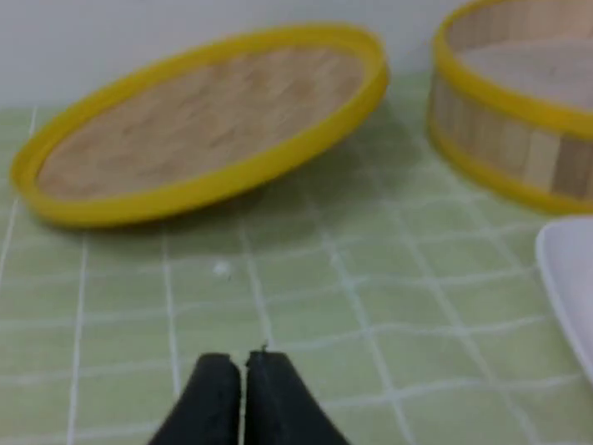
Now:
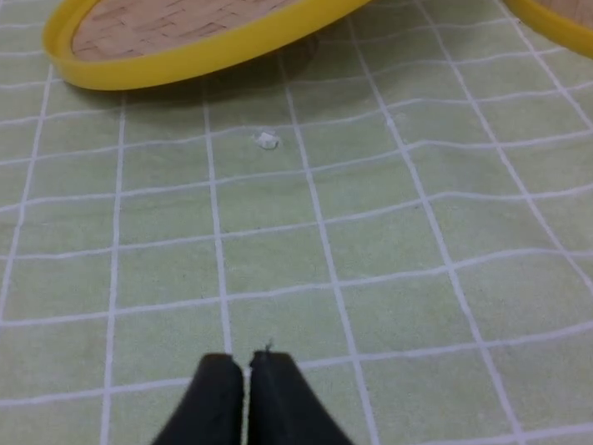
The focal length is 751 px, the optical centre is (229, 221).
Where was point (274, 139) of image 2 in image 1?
[228, 270]
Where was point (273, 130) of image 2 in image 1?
[228, 262]
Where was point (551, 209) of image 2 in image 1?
[482, 341]
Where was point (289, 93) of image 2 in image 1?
[242, 228]
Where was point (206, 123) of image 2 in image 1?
[164, 255]
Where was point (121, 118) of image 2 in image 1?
[83, 249]
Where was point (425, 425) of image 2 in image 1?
out of view
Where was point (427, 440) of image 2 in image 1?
out of view
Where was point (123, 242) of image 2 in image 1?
[83, 366]
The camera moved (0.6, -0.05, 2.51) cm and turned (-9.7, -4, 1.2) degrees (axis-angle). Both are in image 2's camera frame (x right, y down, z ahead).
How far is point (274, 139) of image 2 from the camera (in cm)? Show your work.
Match in image 1: (228, 270)
Lens distortion: small
With the camera's turn undone = (228, 270) rotated by (9.7, 4, -1.2) degrees = (280, 142)
Disparity in x = 280 - 274 = 6 px, too small to triangulate
Depth ~ 39.6 cm
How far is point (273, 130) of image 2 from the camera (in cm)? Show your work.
Match in image 1: (228, 262)
Lens distortion: small
With the camera's turn undone = (228, 262) rotated by (9.7, 4, -1.2) degrees = (280, 134)
Disparity in x = 280 - 273 = 7 px, too small to triangulate
Depth ~ 40.2 cm
